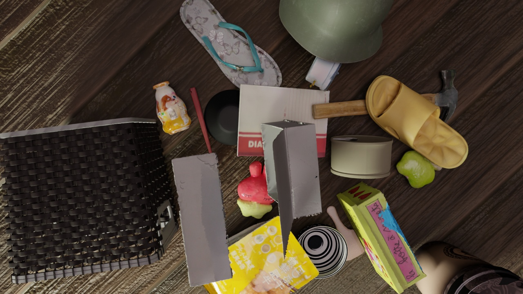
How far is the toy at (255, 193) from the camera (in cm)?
83.7
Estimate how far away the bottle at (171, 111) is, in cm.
79.5
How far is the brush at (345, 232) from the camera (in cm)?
88.0
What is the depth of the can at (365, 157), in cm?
80.1
